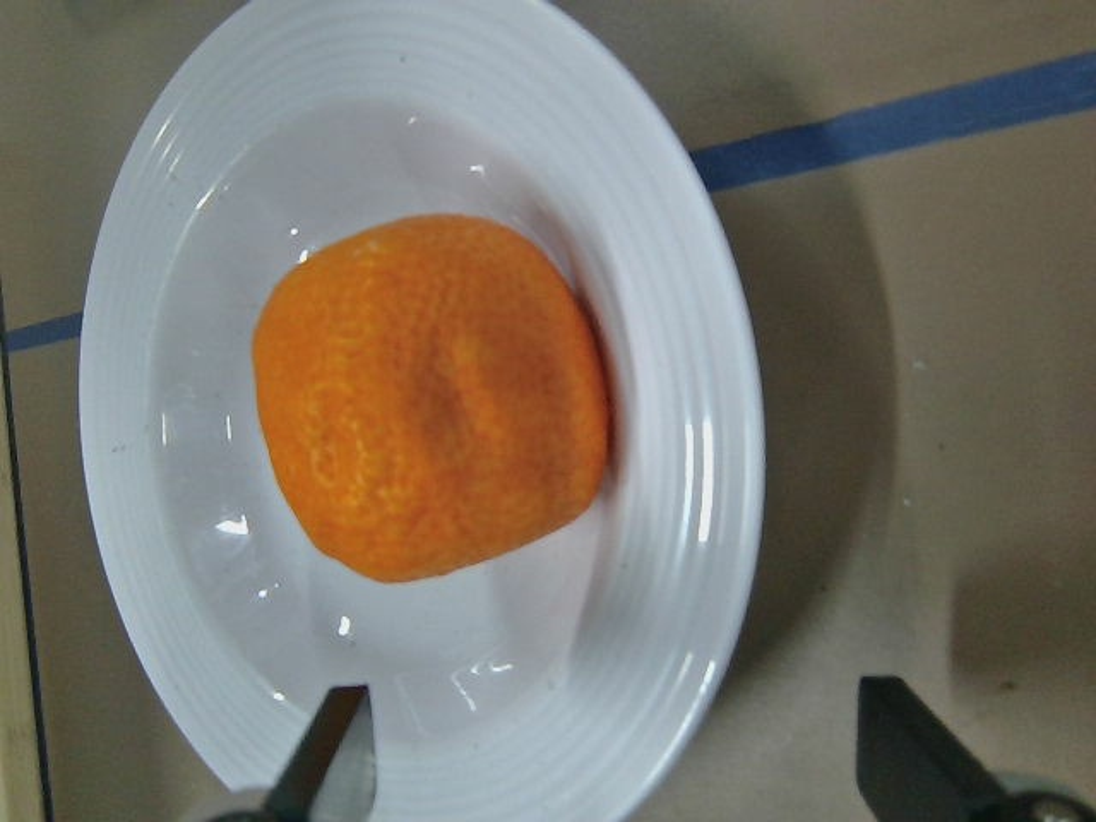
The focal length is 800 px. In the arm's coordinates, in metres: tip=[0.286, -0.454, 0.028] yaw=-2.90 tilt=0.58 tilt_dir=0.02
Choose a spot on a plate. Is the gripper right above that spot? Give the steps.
Plate: at (542, 677)
Where the gripper would land: (623, 689)
Offset right in the image: about -0.024 m
Offset up in the image: about -0.003 m
Image right, in the arm's axes = (cos(yaw), sin(yaw)) = (cos(-2.90), sin(-2.90)) = (-0.971, -0.239)
Image up, in the arm's axes = (-sin(yaw), cos(yaw)) = (0.239, -0.971)
Move = offset right * image right + offset up * image up = -0.024 * (-0.971, -0.239) + (-0.003) * (0.239, -0.971) = (0.023, 0.009) m
Target = tip + move = (0.286, -0.454) + (0.023, 0.009) = (0.309, -0.445) m
Distance to move = sqrt(0.023^2 + 0.009^2) = 0.025 m
Lined up (within 0.02 m)? 0.025 >= 0.02, so no
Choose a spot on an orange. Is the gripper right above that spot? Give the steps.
Orange: at (432, 394)
Where the gripper would land: (623, 689)
Offset right in the image: about -0.013 m
Offset up in the image: about 0.061 m
Image right, in the arm's axes = (cos(yaw), sin(yaw)) = (cos(-2.90), sin(-2.90)) = (-0.971, -0.239)
Image up, in the arm's axes = (-sin(yaw), cos(yaw)) = (0.239, -0.971)
Move = offset right * image right + offset up * image up = -0.013 * (-0.971, -0.239) + 0.061 * (0.239, -0.971) = (0.027, -0.056) m
Target = tip + move = (0.286, -0.454) + (0.027, -0.056) = (0.313, -0.510) m
Distance to move = sqrt(0.027^2 + (-0.056)^2) = 0.062 m
Lined up (within 0.02 m)? 0.062 >= 0.02, so no
